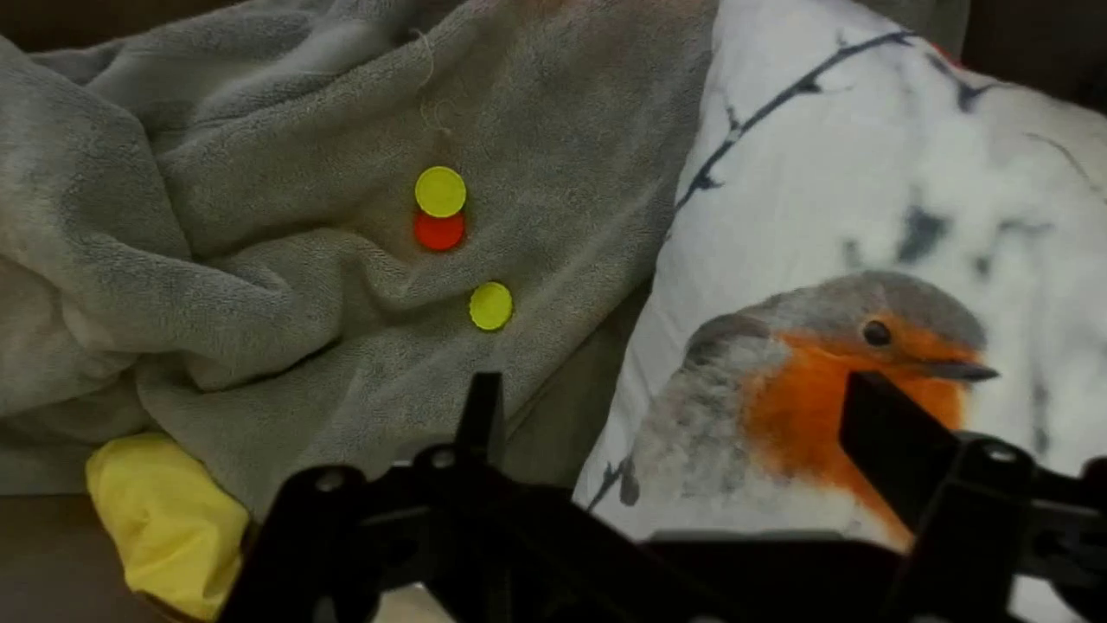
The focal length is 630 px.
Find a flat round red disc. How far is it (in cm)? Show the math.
Position in the image: (439, 232)
Edge pixels: (413, 233), (463, 232)
Apparent size = sqrt((463 - 413)^2 + (233 - 232)^2) = 50 px
Real size: about 3.3 cm
Distance from the camera = focal length * real size / apparent size = 630 * 3.3 / 50 = 41.6 cm
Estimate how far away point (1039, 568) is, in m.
0.115
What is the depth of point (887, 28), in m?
0.269
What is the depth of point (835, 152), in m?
0.248
